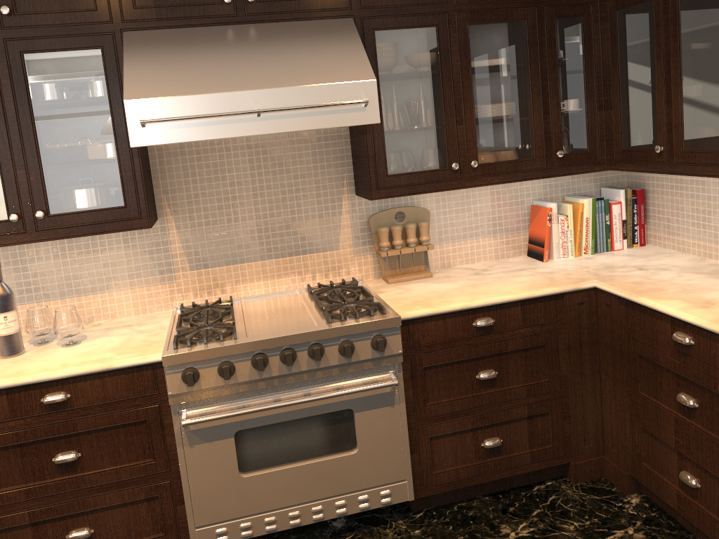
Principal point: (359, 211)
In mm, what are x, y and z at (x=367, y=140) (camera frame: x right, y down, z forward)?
(35, -307, 2711)

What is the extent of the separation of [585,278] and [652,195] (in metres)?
0.77

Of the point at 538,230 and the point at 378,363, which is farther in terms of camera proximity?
the point at 538,230

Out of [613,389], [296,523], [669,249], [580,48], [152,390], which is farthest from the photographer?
[669,249]

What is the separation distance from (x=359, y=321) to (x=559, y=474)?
1.27m

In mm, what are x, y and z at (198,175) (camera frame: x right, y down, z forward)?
(-742, -162, 2854)

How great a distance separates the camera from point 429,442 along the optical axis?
8.53ft

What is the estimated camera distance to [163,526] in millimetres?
2381

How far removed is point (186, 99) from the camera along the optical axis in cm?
224

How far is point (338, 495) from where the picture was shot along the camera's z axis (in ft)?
8.28

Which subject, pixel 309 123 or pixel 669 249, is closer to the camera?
pixel 309 123

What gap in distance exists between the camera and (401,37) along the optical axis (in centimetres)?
270

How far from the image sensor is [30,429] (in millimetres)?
2233

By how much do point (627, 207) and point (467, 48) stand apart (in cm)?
122

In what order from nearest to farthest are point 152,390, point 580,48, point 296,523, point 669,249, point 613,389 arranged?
1. point 152,390
2. point 296,523
3. point 613,389
4. point 580,48
5. point 669,249

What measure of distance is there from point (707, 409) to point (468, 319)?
0.90m

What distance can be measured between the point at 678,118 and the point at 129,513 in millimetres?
2657

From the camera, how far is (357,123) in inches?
94.1

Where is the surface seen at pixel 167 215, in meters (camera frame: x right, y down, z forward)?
(-0.88, 0.02, 2.84)

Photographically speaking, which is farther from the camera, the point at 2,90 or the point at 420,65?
the point at 420,65

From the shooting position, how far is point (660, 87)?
2598 mm

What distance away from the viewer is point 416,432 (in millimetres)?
2581

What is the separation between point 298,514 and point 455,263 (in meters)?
1.40
